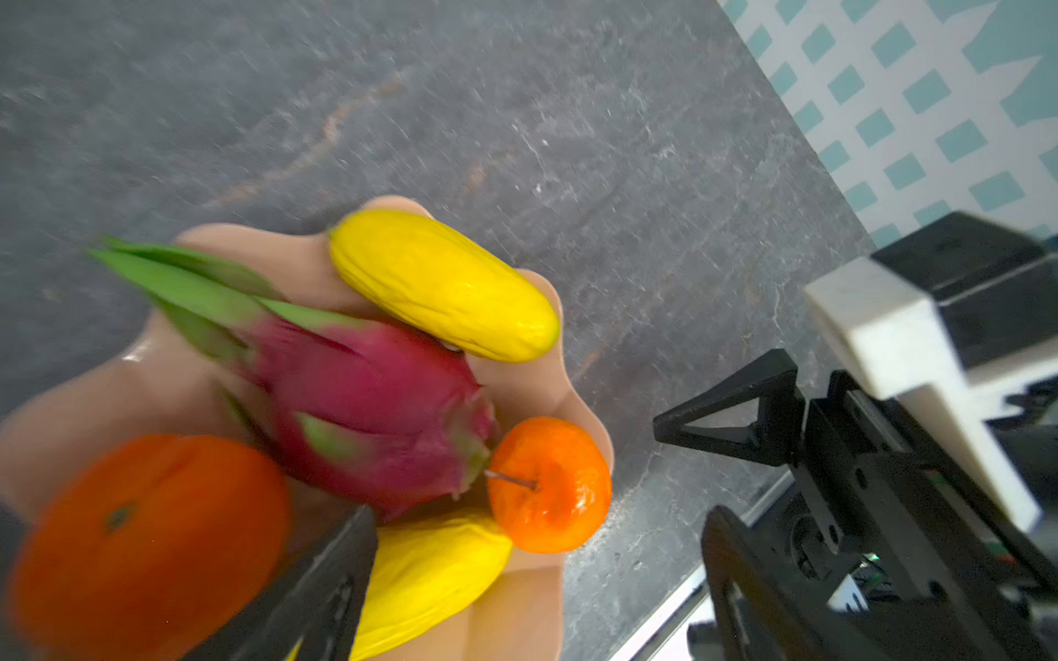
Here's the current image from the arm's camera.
the orange seen at (549, 517), width
Answer in a sentence.

The estimated width of the orange seen at (549, 517) is 2.4 inches.

Let me know whether the smooth yellow fruit seen at (405, 260) exceeds 4.5 inches in width. Return a boolean.

False

The smooth yellow fruit seen at (405, 260) — real length? Answer in a sentence.

End to end, the smooth yellow fruit seen at (405, 260) spans about 4.8 inches.

Give the 3D distance separating the fruit bowl seen at (152, 391) and the smooth yellow fruit seen at (405, 260). Reply in plain English.

Straight-line distance, the fruit bowl seen at (152, 391) to the smooth yellow fruit seen at (405, 260): 5.3 inches.

How far apart, point to point, are the orange seen at (549, 517) and the dragon fruit seen at (380, 405)? Answer in a sentence.

The segment joining the orange seen at (549, 517) and the dragon fruit seen at (380, 405) has a length of 3.6 inches.

